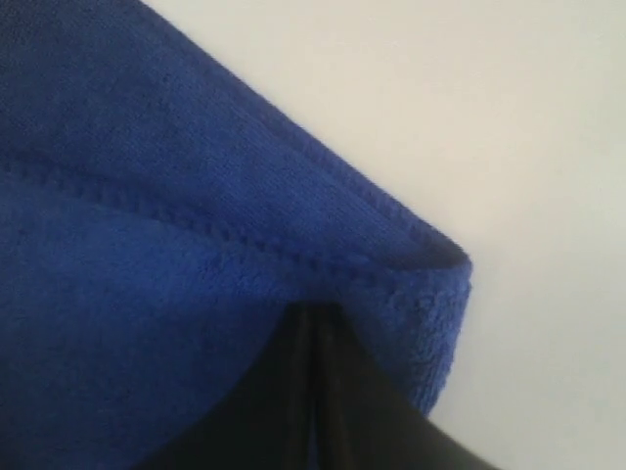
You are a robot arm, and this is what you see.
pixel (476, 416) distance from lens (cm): 12.2
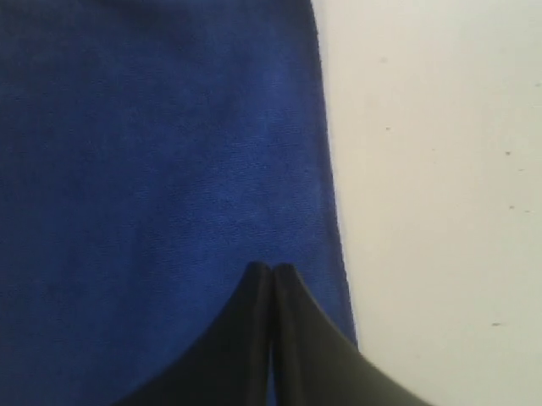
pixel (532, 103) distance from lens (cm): 21.6
